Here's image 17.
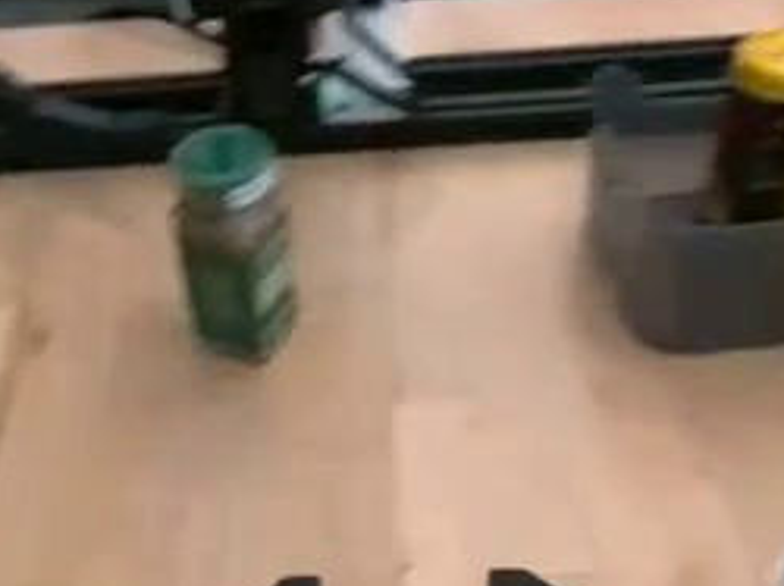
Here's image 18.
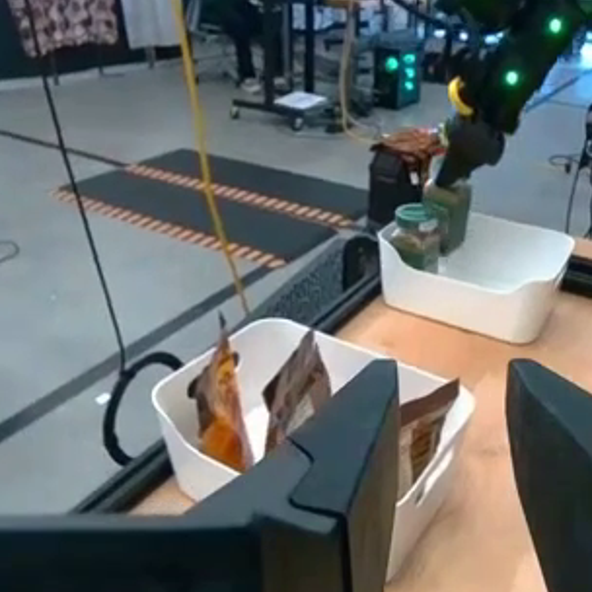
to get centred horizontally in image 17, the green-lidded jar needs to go right.
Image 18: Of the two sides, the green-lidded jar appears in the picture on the right.
